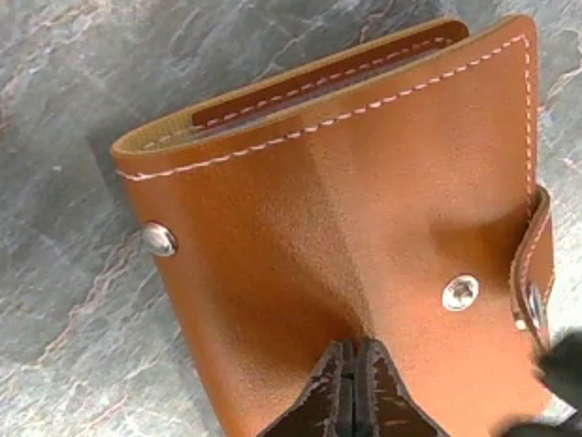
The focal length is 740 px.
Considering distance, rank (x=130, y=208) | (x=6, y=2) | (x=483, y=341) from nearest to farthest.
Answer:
(x=6, y=2)
(x=130, y=208)
(x=483, y=341)

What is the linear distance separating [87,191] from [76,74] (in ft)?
0.064

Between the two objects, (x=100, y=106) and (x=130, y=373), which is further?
(x=130, y=373)

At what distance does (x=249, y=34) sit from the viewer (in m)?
0.130

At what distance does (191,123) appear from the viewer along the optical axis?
128 millimetres

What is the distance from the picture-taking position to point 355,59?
0.134 metres

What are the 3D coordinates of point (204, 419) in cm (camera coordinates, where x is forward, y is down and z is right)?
(15.8, 4.3, -1.8)

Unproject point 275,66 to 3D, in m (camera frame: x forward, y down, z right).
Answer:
(0.134, -0.027, -0.002)

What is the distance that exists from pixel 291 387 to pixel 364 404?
1.55 inches

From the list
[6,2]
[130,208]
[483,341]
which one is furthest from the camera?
[483,341]

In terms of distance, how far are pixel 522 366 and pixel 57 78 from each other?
0.117 metres

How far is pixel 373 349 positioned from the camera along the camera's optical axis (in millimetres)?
139

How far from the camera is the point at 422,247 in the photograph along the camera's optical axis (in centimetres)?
14.2

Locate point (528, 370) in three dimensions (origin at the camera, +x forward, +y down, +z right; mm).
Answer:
(170, 36, 57)

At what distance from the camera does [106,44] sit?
0.394 feet

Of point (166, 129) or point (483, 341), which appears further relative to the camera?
point (483, 341)

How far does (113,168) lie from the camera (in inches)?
5.05

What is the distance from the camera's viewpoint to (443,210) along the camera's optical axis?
0.140 meters

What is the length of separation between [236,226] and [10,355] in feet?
0.153

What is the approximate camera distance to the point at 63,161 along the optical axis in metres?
0.124
